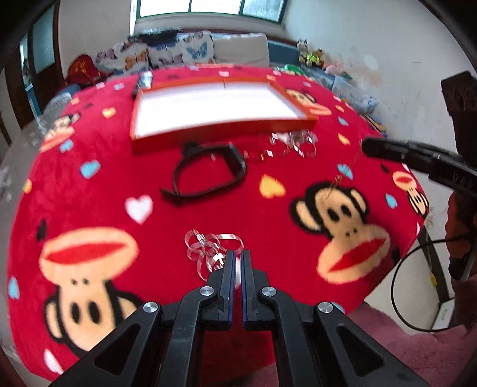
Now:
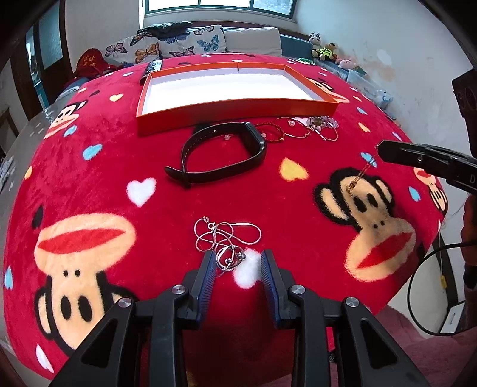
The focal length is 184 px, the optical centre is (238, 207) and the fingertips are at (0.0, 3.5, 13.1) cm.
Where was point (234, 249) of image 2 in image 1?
[221, 258]
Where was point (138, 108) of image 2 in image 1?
[131, 127]
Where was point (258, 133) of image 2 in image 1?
[240, 155]
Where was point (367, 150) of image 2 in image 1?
[345, 162]
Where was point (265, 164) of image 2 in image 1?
[247, 181]
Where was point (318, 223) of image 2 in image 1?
[293, 234]
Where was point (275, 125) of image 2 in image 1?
[256, 144]
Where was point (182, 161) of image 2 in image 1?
[174, 184]
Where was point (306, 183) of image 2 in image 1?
[283, 198]
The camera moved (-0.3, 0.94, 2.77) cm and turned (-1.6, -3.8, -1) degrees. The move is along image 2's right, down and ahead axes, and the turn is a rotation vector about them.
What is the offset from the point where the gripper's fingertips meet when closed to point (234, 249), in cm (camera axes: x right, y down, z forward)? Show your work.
In image 1: (221, 258)
Lens distortion: small
Corrected for the turn = (221, 258) rotated by (1.6, 3.8, 1) degrees = (232, 252)
Shift in y = 252 - 249 = 3 px, too small to triangulate
Estimated depth ≈ 13.1 cm
Right of the camera = (x - centre x) · depth / focal length = (234 - 238) · 13.1 / 184 = -0.3 cm
Down from the camera = (y - centre y) · depth / focal length = (249 - 207) · 13.1 / 184 = 3.0 cm
Offset = (right, down, depth) - fingertips = (-0.3, 3.0, 13.1) - (0.0, 3.5, 13.1) = (-0.3, -0.5, 0.0) cm
Would closing now pinch that exact spot? yes
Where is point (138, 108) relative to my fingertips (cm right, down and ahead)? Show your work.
In image 1: (131, 127)
Lens distortion: too large to triangulate
Estimated depth ≈ 17.6 cm
Right of the camera ≈ -12.3 cm
Down from the camera ≈ -12.1 cm
Offset = (right, down, depth) - fingertips = (-12.3, -12.1, 17.6) - (0.0, 3.5, 13.1) = (-12.3, -15.6, 4.5) cm
Would closing now pinch that exact spot? no
